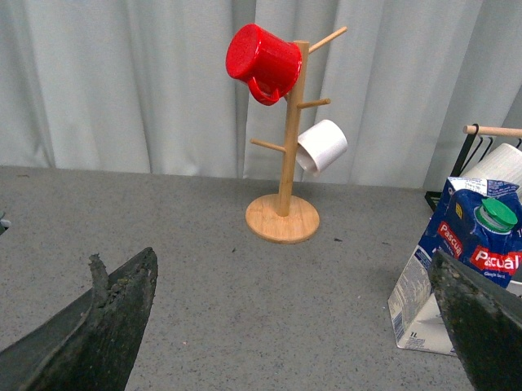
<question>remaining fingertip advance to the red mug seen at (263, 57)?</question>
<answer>approx. 12.8 inches</answer>
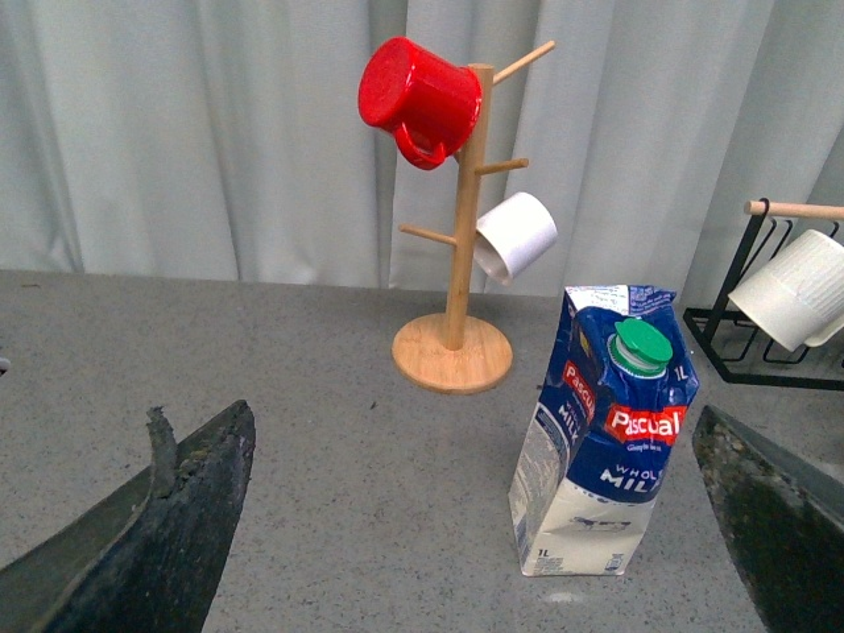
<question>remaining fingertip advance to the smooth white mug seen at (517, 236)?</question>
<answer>approx. 15.4 inches</answer>
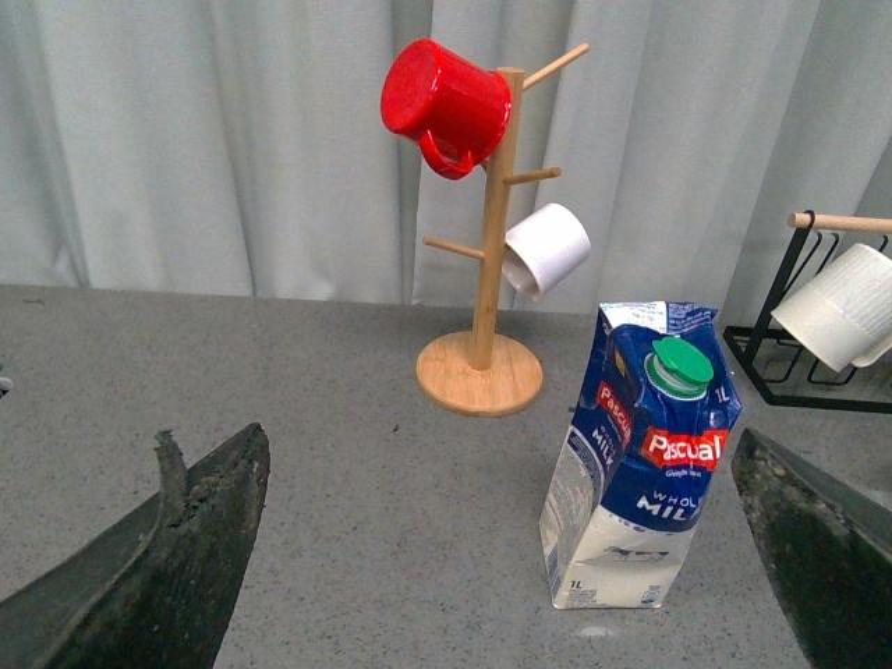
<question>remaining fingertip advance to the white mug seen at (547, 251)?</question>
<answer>approx. 15.3 inches</answer>
